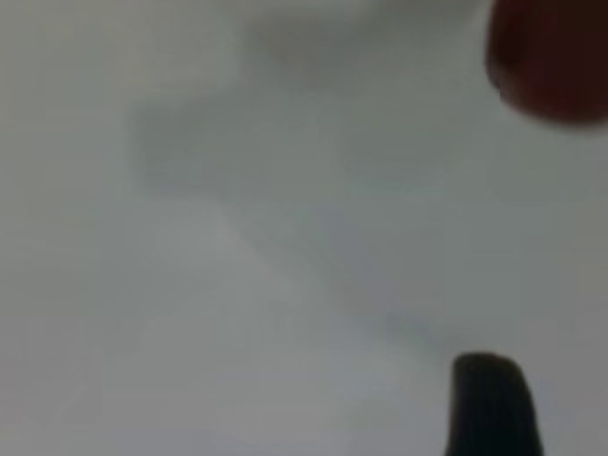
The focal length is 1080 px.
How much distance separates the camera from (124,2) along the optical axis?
236 mm

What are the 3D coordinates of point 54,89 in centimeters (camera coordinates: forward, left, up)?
(24.6, 5.6, 3.1)

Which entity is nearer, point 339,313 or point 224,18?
point 224,18

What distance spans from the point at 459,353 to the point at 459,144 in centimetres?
5.3

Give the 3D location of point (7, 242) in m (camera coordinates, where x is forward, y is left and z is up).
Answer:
(0.264, 0.071, -0.003)

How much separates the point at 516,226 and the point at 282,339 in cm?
6.4

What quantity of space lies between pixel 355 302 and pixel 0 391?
0.095 meters

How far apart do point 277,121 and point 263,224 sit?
2.6 centimetres

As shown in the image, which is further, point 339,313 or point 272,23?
point 339,313

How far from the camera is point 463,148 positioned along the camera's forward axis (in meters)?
0.241

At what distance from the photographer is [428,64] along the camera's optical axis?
234mm

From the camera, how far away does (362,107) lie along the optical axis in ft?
0.787

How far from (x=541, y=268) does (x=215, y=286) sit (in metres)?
0.077

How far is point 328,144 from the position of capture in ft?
0.802

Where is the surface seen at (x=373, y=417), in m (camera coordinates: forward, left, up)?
(0.273, -0.017, -0.047)

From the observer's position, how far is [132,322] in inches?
10.60

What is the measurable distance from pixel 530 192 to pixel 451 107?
2.7 centimetres

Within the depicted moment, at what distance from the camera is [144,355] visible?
0.273m

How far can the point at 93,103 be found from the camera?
247 millimetres

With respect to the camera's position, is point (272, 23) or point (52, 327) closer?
point (272, 23)

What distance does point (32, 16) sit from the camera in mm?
240
